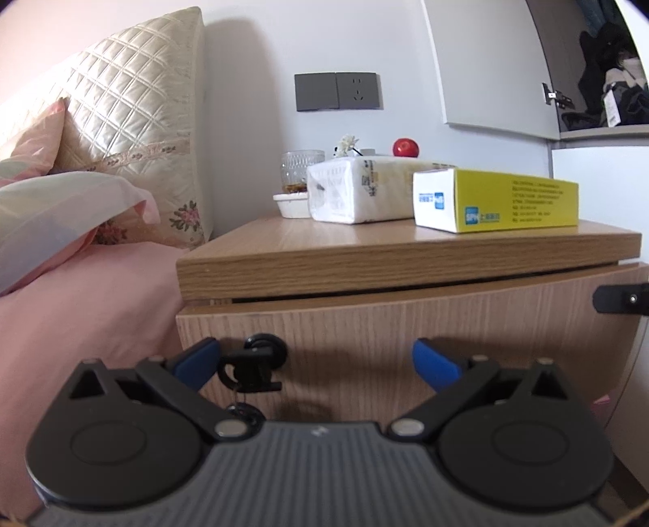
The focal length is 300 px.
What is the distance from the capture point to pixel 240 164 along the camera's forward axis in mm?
554

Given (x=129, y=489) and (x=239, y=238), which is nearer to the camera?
(x=129, y=489)

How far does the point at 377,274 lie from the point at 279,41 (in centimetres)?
59.7

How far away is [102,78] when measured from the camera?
36.5 centimetres

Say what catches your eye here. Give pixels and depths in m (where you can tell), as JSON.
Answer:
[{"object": "pink bed", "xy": [81, 304], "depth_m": 0.191}, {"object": "black key", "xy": [254, 367], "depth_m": 0.136}, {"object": "white tissue pack", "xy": [357, 190], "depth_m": 0.227}, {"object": "glass", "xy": [302, 168]}, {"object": "yellow box", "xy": [494, 200], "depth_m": 0.168}, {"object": "red ball", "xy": [405, 146], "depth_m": 0.299}]

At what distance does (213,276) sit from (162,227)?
361 mm

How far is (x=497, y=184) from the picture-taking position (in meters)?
0.167

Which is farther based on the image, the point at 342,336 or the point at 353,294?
the point at 353,294

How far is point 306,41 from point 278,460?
0.680 metres

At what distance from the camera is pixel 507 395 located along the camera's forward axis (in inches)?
3.07

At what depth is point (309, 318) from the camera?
0.139 meters

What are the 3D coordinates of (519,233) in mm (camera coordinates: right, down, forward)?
(127, -24, 163)

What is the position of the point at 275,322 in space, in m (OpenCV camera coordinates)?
(-0.022, 0.025, 0.139)

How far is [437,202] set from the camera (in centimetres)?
17.9

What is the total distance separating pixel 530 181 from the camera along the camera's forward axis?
173 mm

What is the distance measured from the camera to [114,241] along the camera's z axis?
43.6 cm

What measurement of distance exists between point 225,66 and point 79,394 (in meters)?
0.647

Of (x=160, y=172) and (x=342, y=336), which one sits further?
(x=160, y=172)
